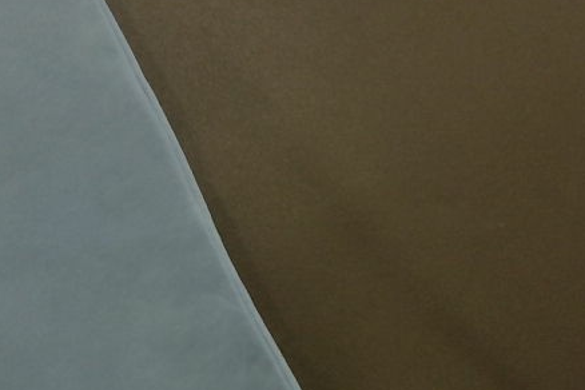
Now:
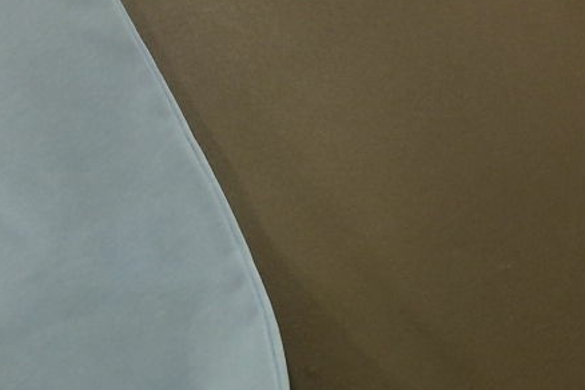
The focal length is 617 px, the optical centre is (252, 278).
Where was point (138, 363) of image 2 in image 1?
[72, 334]
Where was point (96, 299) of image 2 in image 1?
[26, 260]
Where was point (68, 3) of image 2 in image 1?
out of view
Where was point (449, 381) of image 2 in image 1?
[434, 354]
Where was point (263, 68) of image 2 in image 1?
[226, 5]
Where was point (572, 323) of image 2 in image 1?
[575, 289]
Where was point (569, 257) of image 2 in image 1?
[571, 214]
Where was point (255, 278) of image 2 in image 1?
[212, 236]
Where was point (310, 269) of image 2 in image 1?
[275, 226]
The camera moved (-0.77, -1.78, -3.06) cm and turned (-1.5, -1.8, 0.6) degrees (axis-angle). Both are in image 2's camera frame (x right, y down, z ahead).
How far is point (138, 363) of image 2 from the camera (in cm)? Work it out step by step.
Match in image 1: (72, 334)
Lens distortion: small
Without the rotation = (72, 334) rotated by (1.5, 1.8, -0.6) degrees = (94, 319)
Parallax in x = 94 - 138 = -44 px
Pixels from centre = 94 - 252 = -158 px
Depth = (focal length * move right - pixels from centre * move ahead) / parallax = (617 * (-0.77) - (-158) * (-3.06)) / (-44) = (-475.09 - 483.48) / (-44) = -958.57 / (-44) = 21.8 cm
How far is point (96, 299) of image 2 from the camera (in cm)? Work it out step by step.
Match in image 1: (26, 260)
Lens distortion: small
Without the rotation = (26, 260) rotated by (1.5, 1.8, -0.6) degrees = (47, 246)
Parallax in y = 246 - 299 = -53 px
Pixels from centre = 246 - 278 = -32 px
Depth = (focal length * move down - pixels from centre * move ahead) / parallax = (617 * (-1.78) - (-32) * (-3.06)) / (-53) = (-1098.26 - 97.92) / (-53) = -1196.18 / (-53) = 22.6 cm
